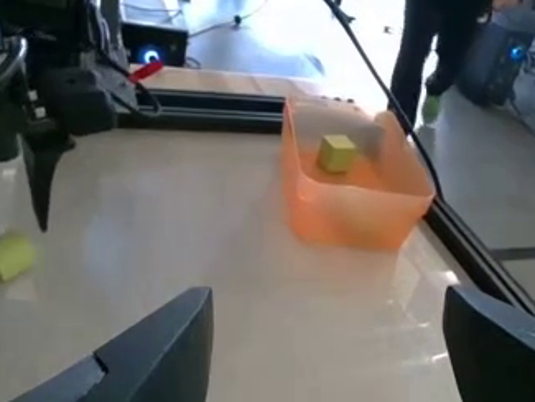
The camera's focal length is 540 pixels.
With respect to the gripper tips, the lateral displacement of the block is twenty-one centimetres to the left.
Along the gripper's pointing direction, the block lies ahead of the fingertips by twenty-five centimetres.
